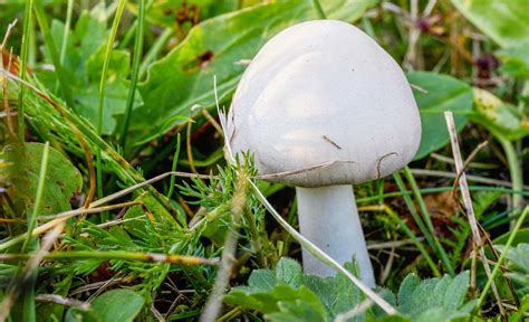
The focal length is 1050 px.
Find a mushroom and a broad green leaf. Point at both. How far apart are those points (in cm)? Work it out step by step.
Mushroom: at (325, 128), depth ≈ 27.6 cm
Broad green leaf: at (436, 105), depth ≈ 37.6 cm
Difference across the image ≈ 4.7 cm
Depth difference = 37.6 - 27.6 = 10.0 cm
Distance = sqrt(difference across the image^2 + depth difference^2) = sqrt(4.7^2 + 10.0^2) = 11.0 cm
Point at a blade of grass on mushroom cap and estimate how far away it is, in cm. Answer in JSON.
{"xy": [296, 233], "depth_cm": 27.6}
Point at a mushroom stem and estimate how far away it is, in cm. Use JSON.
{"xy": [333, 229], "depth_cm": 31.7}
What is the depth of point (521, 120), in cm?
38.8
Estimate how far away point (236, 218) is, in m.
0.270
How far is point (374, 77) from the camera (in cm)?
28.5
